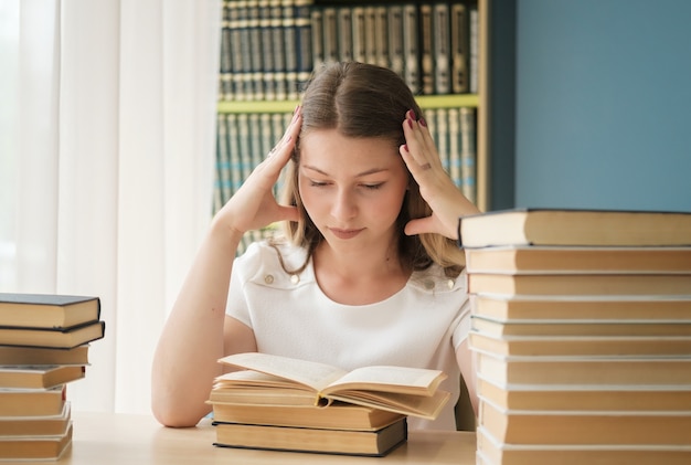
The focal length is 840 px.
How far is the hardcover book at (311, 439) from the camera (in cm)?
105.8
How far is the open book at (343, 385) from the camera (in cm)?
106.2
